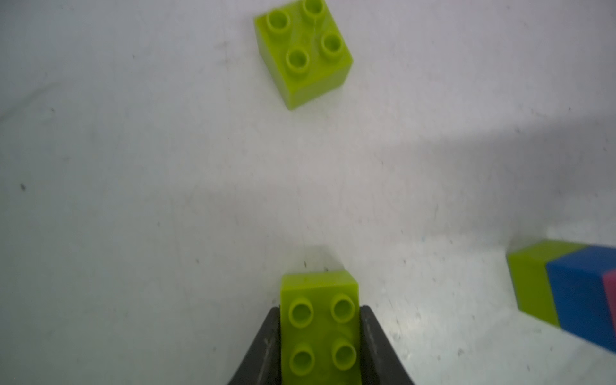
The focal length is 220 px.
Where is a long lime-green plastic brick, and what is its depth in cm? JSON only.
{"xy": [527, 261], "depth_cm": 11.0}
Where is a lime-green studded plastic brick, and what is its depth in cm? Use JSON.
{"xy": [302, 47], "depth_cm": 8.7}
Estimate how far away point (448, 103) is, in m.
0.11
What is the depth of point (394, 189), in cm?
10.8
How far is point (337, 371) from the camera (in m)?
0.08
